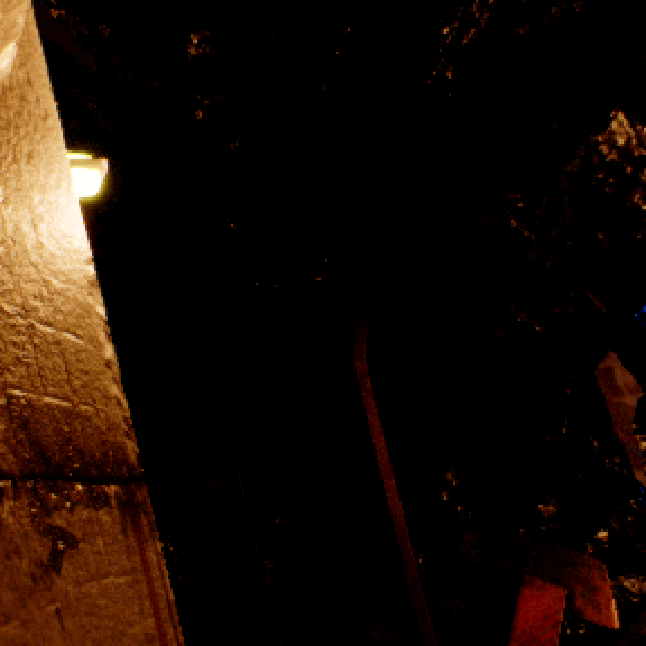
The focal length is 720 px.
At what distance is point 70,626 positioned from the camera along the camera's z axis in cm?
87

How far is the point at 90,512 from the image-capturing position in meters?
1.04

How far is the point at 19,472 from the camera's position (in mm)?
873

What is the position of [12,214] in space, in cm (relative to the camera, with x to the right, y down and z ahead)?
(-47, -16, 111)

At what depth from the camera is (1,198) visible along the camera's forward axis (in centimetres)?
109

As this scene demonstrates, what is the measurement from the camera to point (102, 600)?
3.23 feet

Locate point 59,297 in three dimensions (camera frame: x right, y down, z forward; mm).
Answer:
(-436, -39, 1195)

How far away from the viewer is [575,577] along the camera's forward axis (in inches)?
224

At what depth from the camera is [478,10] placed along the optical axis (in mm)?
3380

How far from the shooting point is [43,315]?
3.63ft

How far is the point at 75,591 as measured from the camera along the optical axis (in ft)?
3.01

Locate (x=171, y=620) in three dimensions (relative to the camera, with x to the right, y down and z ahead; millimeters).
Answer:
(-262, 516, 1227)
